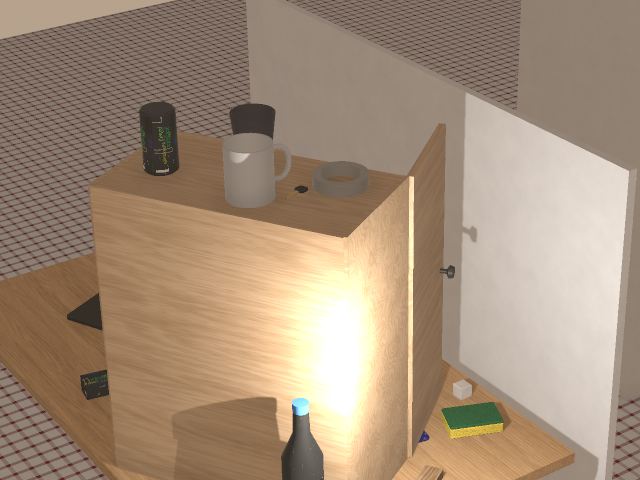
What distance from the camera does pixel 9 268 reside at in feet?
17.532

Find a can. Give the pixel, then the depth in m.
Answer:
[159, 138], 2.754 m

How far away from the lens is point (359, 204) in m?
2.671

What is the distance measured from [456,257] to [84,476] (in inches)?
56.58

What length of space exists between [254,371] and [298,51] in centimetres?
115.9

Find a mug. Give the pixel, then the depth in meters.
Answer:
(251, 169), 2.634 meters

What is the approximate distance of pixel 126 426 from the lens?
2.985 m

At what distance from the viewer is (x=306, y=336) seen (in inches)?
105.73

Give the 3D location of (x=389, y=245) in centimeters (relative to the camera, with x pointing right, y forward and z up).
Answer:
(12.4, 274.4, -1.0)

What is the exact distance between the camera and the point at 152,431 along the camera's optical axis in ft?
9.707

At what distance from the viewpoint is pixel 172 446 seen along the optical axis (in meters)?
2.952

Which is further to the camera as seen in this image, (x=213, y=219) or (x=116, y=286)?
(x=116, y=286)

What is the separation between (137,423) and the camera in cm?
296.8

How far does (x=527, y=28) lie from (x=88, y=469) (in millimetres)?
1774

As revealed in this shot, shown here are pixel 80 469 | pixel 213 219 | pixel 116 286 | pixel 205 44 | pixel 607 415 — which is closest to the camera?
pixel 213 219

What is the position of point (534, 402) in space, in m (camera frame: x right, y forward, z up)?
(0.458, 3.273, -0.347)

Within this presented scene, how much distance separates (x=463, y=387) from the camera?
3.227 m

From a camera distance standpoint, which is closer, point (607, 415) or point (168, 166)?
point (168, 166)

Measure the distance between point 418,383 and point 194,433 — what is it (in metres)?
0.456
